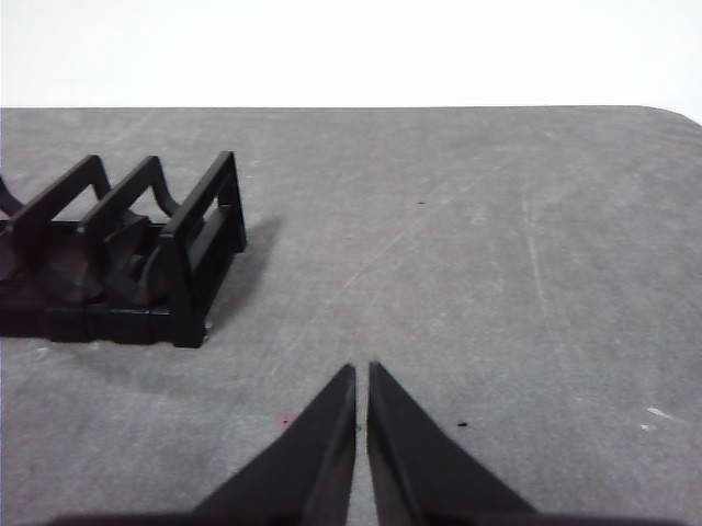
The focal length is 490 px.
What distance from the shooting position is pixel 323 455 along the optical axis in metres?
0.080

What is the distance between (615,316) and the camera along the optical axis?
12.54 inches

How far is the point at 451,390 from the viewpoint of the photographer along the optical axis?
10.55 inches

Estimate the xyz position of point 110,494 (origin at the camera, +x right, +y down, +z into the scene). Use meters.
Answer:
(-0.110, 0.103, 0.219)

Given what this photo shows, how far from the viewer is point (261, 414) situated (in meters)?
0.255

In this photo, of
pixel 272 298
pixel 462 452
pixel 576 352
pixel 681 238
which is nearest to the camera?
pixel 462 452

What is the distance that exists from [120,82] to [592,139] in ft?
1.985

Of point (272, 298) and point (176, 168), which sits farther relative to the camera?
point (176, 168)

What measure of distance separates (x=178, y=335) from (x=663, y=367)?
0.279m

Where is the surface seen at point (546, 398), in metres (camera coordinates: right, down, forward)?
(0.099, 0.073, 0.263)

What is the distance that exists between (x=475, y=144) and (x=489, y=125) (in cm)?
7.0

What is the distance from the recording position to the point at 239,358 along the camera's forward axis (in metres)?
0.287

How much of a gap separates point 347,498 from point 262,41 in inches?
24.99

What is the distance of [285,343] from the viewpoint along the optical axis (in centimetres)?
29.8

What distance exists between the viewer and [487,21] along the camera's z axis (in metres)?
0.619

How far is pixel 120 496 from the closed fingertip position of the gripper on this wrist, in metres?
0.161

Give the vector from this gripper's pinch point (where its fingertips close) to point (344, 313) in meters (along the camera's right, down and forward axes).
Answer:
(-0.011, 0.004, 0.197)

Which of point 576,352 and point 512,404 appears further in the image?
point 576,352

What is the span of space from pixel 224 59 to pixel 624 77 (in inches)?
20.67

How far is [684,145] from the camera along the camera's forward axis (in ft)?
1.860

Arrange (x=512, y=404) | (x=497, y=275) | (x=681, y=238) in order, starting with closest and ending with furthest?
(x=512, y=404)
(x=497, y=275)
(x=681, y=238)

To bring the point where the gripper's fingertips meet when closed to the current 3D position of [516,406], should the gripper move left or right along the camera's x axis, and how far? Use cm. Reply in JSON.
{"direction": "right", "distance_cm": 8.1}

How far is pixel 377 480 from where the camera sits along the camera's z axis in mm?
104

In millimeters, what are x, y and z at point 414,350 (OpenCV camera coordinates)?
(32, 53, 293)

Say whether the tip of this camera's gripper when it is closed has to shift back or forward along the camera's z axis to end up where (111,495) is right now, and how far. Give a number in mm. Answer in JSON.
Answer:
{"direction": "forward", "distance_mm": 95}

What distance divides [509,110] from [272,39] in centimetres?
32.7
